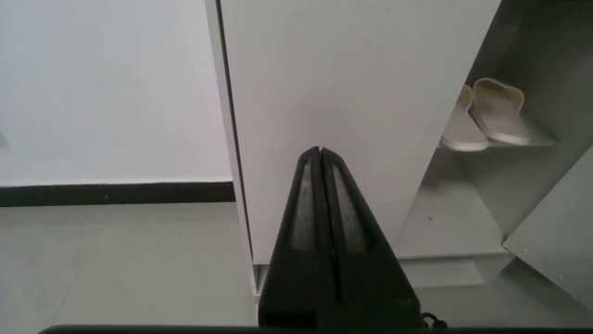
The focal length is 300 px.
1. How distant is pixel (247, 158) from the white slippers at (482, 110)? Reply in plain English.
The distance of the white slippers at (482, 110) from pixel (247, 158) is about 385 mm.
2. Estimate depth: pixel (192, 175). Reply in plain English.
Pixel (192, 175) appears at a camera distance of 708 mm.
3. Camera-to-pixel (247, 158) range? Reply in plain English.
Pixel (247, 158) sits 334 mm from the camera.
